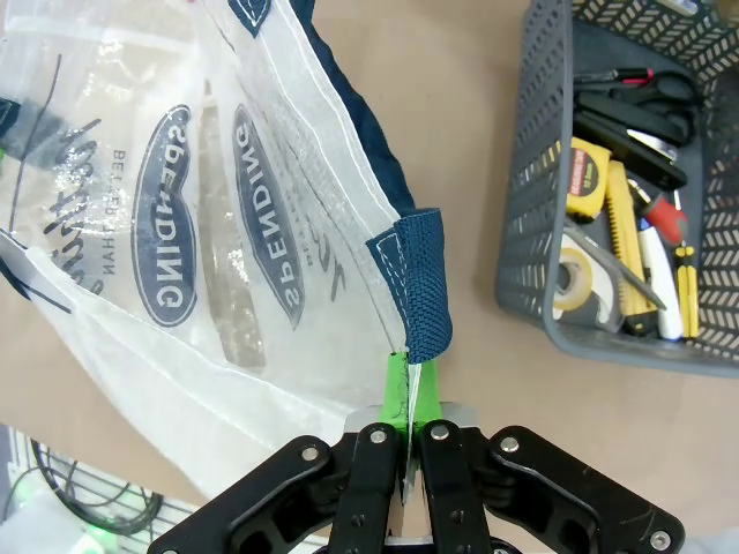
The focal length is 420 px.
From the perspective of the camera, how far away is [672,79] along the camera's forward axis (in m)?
0.308

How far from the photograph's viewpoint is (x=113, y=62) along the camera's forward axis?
30.5 centimetres

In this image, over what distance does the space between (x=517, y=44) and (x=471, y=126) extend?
10.1 cm

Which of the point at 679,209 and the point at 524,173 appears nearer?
the point at 524,173

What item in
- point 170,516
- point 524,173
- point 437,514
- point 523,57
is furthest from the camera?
point 170,516

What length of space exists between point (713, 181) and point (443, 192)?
279mm

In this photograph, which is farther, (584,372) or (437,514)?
(584,372)

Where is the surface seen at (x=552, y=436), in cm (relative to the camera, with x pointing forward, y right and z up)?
(32.6, 15.9, -13.2)

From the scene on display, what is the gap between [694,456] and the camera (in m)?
0.327

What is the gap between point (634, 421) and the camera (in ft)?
1.067

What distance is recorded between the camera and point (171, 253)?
0.314 m

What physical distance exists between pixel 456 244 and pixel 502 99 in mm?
134

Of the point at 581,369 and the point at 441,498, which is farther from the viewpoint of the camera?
the point at 581,369

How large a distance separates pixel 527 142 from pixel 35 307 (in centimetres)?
47.0

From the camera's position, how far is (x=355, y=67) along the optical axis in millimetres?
325

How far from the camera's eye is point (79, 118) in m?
0.302

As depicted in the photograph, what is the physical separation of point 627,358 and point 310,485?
18.4cm

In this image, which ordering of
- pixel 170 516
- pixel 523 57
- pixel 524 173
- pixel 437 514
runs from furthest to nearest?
pixel 170 516 → pixel 523 57 → pixel 524 173 → pixel 437 514

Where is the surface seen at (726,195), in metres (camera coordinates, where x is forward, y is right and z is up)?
(0.282, 0.332, 0.083)

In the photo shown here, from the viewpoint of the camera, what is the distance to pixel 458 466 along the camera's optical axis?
0.286ft

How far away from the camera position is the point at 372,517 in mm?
76

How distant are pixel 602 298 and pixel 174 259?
0.358m

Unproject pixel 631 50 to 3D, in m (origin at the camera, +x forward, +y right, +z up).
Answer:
(0.315, 0.261, 0.235)
